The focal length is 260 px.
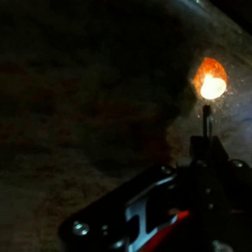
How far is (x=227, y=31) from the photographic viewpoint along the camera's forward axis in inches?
5.94

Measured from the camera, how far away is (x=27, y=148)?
0.652ft

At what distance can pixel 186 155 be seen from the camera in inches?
8.54

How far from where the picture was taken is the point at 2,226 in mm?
267

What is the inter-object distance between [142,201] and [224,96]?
0.112 m

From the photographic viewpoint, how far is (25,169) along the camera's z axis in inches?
8.42

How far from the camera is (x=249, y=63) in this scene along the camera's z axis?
0.162 m

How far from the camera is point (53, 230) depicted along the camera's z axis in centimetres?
28.0

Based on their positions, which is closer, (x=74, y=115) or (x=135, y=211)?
(x=135, y=211)

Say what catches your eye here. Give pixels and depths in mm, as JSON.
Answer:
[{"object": "raised stone counter", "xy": [36, 196], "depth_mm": 238}]

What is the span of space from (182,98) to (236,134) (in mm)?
66

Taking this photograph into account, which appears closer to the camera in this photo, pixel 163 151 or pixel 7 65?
pixel 7 65

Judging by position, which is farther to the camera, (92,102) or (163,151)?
(163,151)

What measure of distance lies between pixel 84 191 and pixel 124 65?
0.133 metres

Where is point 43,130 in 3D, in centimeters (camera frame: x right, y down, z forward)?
(-5.7, 0.3, 18.8)

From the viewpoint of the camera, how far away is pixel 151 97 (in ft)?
0.572

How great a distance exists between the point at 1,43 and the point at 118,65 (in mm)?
63

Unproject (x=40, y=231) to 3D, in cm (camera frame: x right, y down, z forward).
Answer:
(-8.8, 10.9, 27.9)
